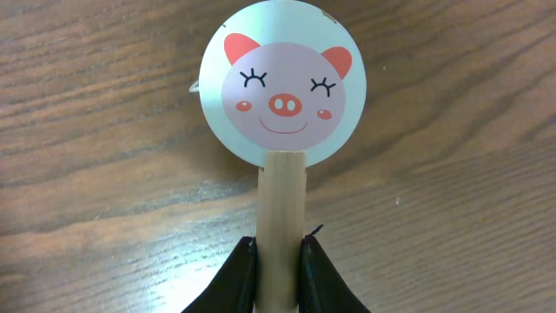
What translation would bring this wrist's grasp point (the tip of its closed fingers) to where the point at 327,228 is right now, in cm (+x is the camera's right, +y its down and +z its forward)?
(2.9, 0.5, 6.1)

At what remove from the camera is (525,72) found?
160 mm

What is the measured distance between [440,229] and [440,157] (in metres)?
0.041

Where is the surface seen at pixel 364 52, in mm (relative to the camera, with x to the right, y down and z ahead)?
(49, -56, 154)

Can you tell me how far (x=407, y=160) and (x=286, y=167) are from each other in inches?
3.98

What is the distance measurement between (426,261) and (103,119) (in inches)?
7.59

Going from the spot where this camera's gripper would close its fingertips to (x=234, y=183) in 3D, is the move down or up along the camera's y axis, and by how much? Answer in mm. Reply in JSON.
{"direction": "up", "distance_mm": 20}

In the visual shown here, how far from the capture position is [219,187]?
151 millimetres

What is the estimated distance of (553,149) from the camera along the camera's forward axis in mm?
163

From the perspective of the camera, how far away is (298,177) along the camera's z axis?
86 mm

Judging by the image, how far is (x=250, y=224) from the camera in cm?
15.3

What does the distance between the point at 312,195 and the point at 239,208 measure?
4.0 cm

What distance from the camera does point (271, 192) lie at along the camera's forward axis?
0.084m

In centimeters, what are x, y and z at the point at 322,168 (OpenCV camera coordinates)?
(2.6, 0.7, 15.4)

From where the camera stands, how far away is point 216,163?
150 mm

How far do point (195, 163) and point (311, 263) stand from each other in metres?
0.096

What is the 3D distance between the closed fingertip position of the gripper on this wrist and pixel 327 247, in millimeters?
70

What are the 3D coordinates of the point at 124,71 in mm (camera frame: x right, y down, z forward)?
(-78, -43, 146)

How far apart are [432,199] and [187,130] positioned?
0.141m

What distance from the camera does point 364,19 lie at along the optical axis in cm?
15.3

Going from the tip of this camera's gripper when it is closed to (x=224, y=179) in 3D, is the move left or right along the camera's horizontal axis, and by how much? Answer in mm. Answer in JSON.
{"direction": "left", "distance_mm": 27}

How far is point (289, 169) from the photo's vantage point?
85 millimetres
